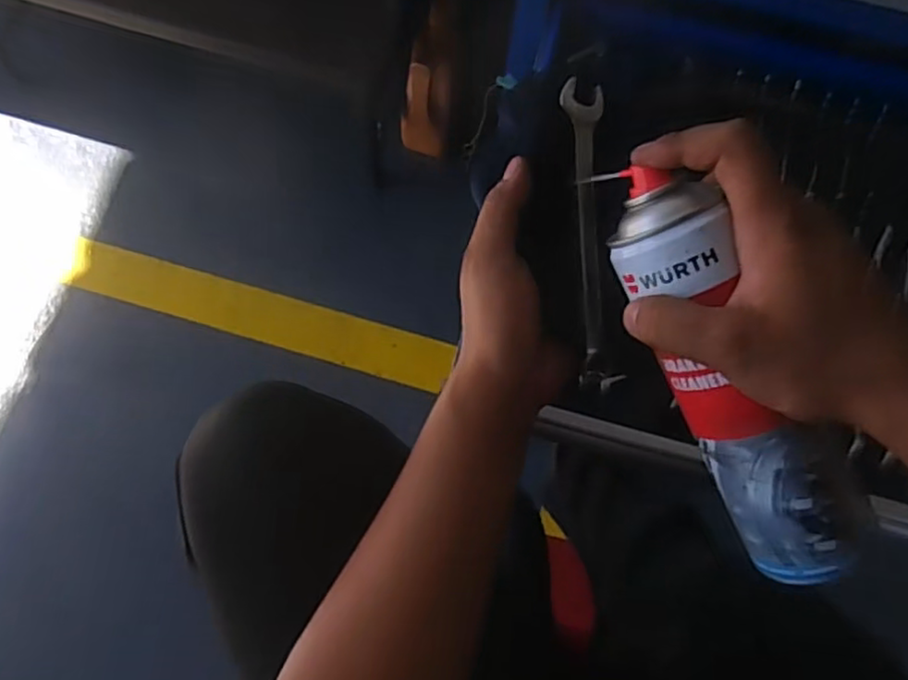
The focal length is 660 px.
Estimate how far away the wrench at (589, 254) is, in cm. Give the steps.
Opposite edges: (576, 75), (599, 391)
True size across the view: about 19.2 cm
Apparent size = sqrt((599 - 576)^2 + (391 - 75)^2) = 317 px
Depth = focal length * true size / apparent size = 660 * 19.2 / 317 = 40.0 cm
